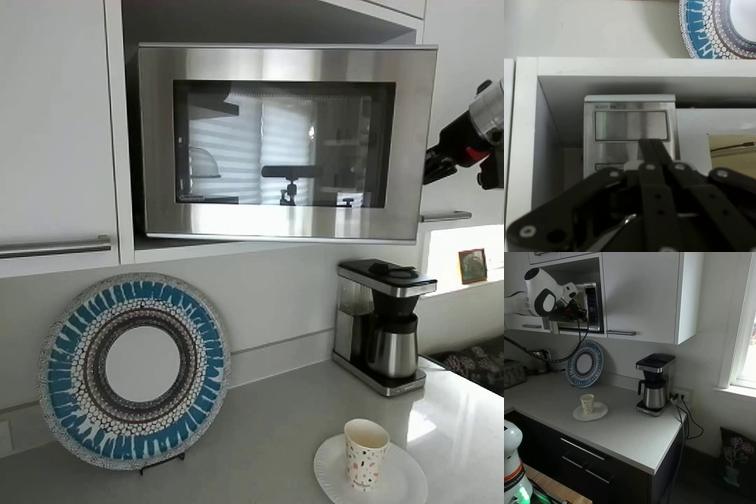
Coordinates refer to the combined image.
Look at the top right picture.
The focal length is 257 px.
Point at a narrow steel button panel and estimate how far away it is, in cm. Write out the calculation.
Location: (629, 126)
Edges: (583, 136), (674, 135)
Size in the image = sqrt((674 - 583)^2 + (136 - 135)^2) = 91 px
True size ≈ 8.2 cm
Depth = focal length * true size / size in the image = 257 * 8.2 / 91 = 23.2 cm
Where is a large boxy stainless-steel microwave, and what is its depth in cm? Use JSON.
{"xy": [693, 129], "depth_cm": 27.2}
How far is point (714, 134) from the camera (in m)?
0.28
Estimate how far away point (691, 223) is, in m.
0.09
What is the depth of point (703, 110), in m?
0.28
